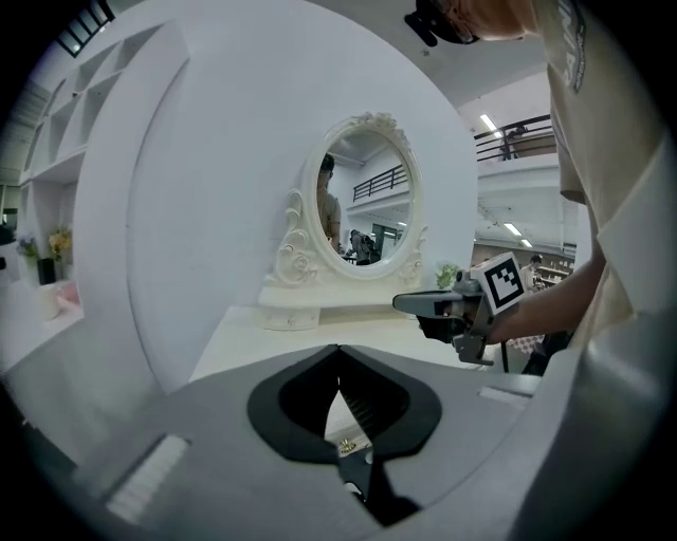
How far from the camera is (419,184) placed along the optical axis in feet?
2.152

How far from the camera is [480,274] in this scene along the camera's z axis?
0.576ft

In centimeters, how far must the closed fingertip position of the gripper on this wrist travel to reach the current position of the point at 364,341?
38.6

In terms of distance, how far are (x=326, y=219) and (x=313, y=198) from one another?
0.105 metres

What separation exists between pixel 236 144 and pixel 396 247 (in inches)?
31.40

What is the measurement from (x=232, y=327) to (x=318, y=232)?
410 mm

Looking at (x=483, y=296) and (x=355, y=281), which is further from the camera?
(x=355, y=281)

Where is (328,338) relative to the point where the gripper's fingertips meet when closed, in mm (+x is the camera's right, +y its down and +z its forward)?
(-34, 154, 337)

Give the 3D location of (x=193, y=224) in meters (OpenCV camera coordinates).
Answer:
(-0.521, -0.159, 0.450)

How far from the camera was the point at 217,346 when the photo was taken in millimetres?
319

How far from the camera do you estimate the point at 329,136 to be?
486mm

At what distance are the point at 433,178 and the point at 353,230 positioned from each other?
1.789ft

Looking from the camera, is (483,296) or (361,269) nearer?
(483,296)

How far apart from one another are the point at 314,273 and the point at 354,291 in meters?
0.179

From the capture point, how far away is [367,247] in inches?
27.08

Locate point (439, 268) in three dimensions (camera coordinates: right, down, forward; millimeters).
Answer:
(536, 3, 753)

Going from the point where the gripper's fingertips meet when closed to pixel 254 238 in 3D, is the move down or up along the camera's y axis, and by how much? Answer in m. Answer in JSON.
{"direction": "up", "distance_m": 0.162}

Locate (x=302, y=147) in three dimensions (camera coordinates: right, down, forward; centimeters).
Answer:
(-13.5, -46.6, 52.0)

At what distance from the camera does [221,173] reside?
0.451 meters

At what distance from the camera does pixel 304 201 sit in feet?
1.641

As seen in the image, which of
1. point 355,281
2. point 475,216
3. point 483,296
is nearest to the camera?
point 483,296

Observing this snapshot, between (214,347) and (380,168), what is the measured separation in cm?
87.9

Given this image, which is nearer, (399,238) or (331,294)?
(331,294)

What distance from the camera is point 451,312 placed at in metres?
0.193

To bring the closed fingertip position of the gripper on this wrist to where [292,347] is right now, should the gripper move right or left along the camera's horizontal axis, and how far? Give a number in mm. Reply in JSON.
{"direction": "left", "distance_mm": 124}

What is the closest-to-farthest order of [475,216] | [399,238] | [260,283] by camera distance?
[260,283], [399,238], [475,216]

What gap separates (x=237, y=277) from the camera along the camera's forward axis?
0.531 metres
